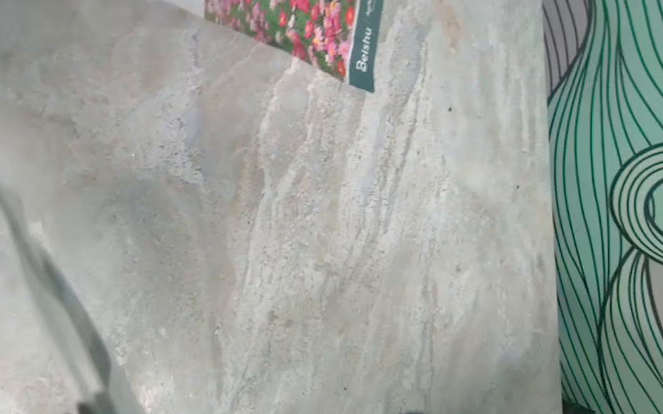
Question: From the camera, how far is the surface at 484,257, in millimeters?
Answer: approximately 432 millimeters

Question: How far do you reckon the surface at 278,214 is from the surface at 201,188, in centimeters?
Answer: approximately 5.3 centimeters

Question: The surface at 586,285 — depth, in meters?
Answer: approximately 0.583 meters

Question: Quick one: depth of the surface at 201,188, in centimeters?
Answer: approximately 23.9 centimeters

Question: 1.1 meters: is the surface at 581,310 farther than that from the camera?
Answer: no

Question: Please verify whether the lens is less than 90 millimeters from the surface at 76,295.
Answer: no

